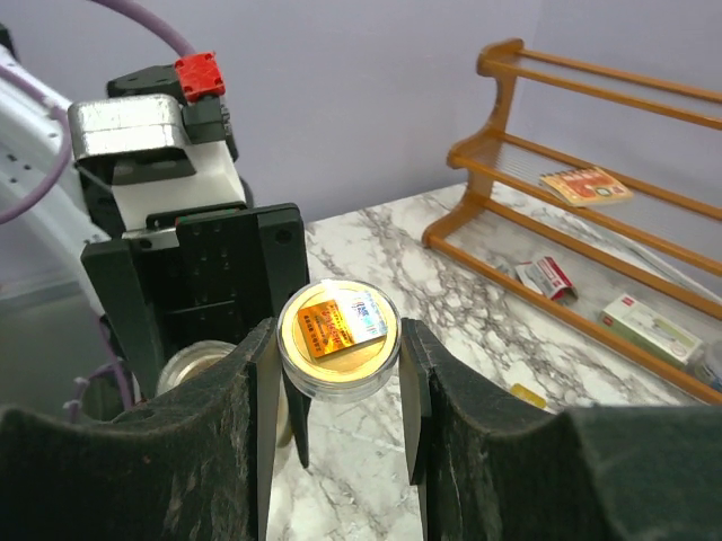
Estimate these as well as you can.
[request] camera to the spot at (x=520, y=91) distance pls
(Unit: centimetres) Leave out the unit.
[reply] 92.7
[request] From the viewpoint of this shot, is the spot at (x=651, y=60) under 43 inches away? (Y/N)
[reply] Y
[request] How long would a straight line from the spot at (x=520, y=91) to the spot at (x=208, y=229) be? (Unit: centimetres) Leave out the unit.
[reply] 89.4
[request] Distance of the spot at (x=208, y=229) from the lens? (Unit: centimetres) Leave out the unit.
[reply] 21.6
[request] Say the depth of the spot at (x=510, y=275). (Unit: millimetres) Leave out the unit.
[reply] 715
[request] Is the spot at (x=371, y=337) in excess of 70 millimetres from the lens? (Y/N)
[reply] Y
